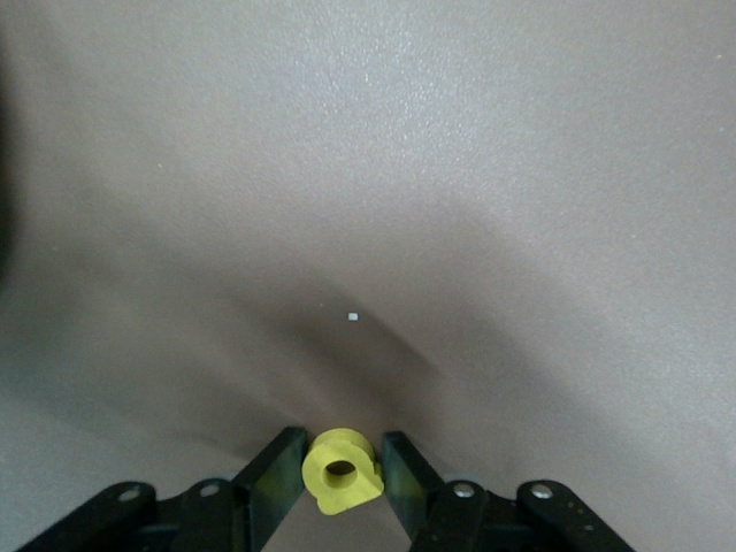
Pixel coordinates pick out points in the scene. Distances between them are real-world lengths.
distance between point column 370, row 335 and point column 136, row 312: 7.7 centimetres.
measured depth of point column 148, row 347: 14.6 centimetres.
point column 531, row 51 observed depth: 12.5 centimetres.
